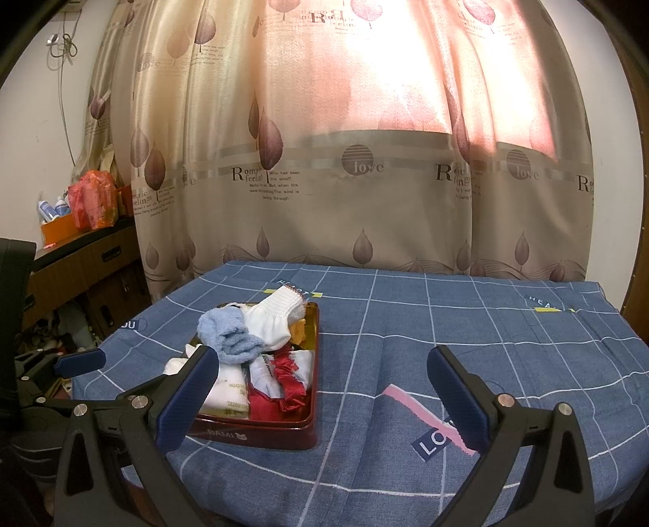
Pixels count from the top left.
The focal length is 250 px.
Between pixel (480, 238) and pixel (338, 229), what's the distance?
a: 8.0 in
b: 26.2 in
c: 14.5 in
c: 14.5 in
Estimate the camera's range to pixel (194, 175).
a: 128.1 in
b: 43.1 in
c: 74.3 in
d: 25.0 in
d: 25.0 in
how far away is pixel (420, 248) from pixel (471, 287)
a: 3.7 in
b: 6.4 in
b: 6.4 in
Please compute the straight-line distance between pixel (194, 175) and pixel (169, 159).
a: 9.9 in
b: 2.3 in
c: 3.8 in
d: 6.1 in
d: 6.1 in
How far from the camera would you say pixel (338, 229) is?
a: 25.0 in
b: 50.0 in
a: 25.0 in
Guess how far pixel (169, 159) is from the lens.
a: 25.8 in
b: 48.0 in
a: 25.8 in
Range to pixel (233, 221)?
a: 18.0 in
b: 28.0 in
b: 28.0 in
How far away does pixel (420, 248) sit from the point where this was shot?
a: 40.4 in
b: 23.6 in
c: 69.3 in
d: 118.9 in
b: 23.6 in
